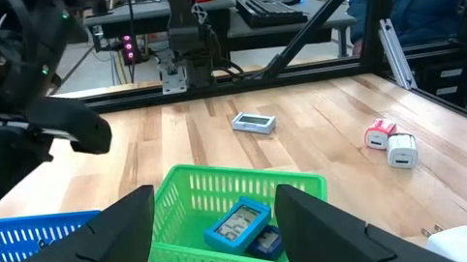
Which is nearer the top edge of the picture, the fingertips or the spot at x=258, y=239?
The fingertips

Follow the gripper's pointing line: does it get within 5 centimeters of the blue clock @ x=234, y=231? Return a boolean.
False

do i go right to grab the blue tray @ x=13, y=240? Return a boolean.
False

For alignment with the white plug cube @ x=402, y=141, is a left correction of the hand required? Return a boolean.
False

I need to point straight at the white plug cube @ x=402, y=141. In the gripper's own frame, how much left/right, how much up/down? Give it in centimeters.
24.4 centimeters right and 7.2 centimeters down

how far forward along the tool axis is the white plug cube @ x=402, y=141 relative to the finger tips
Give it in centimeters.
25.3 centimeters

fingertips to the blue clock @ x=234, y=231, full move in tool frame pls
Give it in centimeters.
3.0 centimeters right, 11.5 centimeters down and 13.7 centimeters forward

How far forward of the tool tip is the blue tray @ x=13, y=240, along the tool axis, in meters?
0.145 meters

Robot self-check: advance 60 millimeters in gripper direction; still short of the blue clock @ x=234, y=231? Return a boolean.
True

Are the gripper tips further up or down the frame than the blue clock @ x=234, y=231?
Up

